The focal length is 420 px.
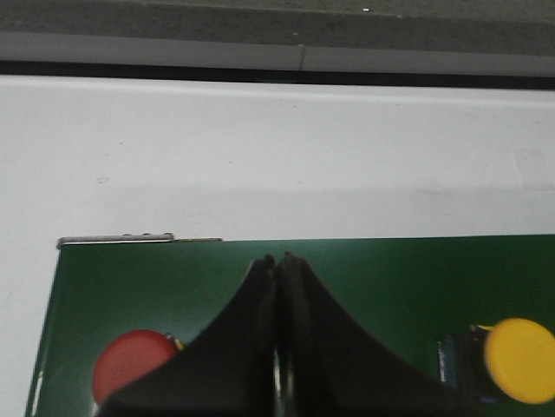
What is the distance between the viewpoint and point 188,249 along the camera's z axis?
28.8 centimetres

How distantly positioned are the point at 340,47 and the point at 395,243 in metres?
0.194

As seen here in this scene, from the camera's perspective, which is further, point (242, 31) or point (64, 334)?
point (242, 31)

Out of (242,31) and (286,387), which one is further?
(242,31)

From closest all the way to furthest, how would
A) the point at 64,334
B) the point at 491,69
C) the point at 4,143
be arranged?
the point at 64,334, the point at 4,143, the point at 491,69

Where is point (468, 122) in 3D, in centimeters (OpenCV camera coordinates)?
(19.0, -6.6, 42.7)

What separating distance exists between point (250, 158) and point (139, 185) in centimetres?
10.3

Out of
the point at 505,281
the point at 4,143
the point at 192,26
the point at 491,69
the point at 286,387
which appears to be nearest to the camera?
the point at 286,387

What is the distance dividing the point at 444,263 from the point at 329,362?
24.6 cm

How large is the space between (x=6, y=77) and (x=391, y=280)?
414 mm

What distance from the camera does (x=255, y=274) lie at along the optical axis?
107mm

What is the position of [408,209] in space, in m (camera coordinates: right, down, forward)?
(0.116, 0.018, 0.381)

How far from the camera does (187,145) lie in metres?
0.403

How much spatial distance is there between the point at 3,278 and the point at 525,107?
0.507 m

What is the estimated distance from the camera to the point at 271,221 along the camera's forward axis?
0.370m

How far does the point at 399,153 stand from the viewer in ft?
1.340

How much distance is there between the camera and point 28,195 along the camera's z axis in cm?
37.3

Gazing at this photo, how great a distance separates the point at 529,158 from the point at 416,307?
0.228 meters

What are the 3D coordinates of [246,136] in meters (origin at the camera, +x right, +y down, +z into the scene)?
(-0.030, -0.050, 0.410)

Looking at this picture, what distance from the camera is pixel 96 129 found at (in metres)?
0.406

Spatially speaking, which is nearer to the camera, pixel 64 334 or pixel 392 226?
pixel 64 334

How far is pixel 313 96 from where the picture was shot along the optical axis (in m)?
0.435

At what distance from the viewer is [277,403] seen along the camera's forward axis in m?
0.089
